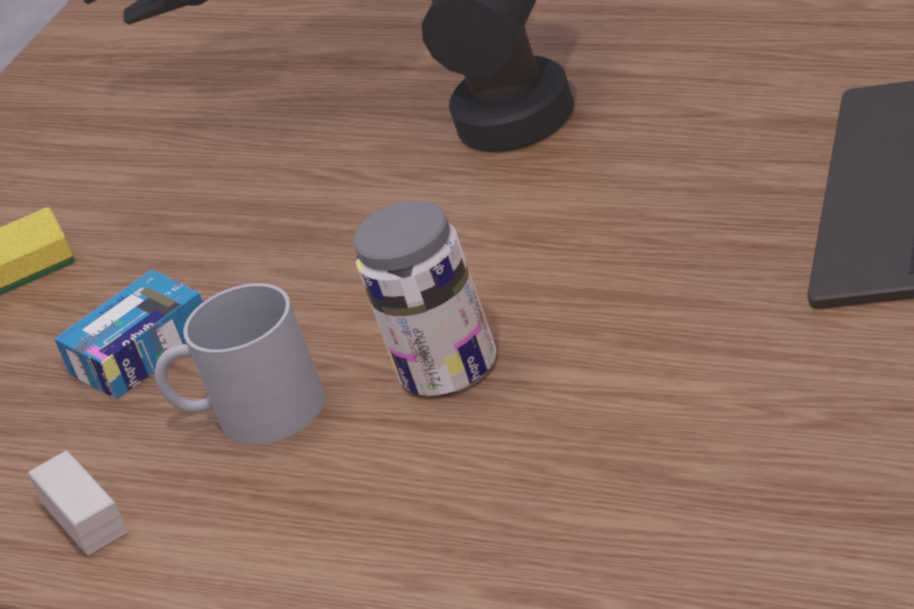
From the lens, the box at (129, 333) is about 9.3 feet away.
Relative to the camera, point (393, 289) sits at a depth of 8.7 feet.
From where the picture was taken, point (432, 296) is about 8.7 feet away.
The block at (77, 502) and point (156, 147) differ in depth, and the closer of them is the block at (77, 502).
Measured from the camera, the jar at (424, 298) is 8.7 feet away.
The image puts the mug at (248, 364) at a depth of 8.8 feet.
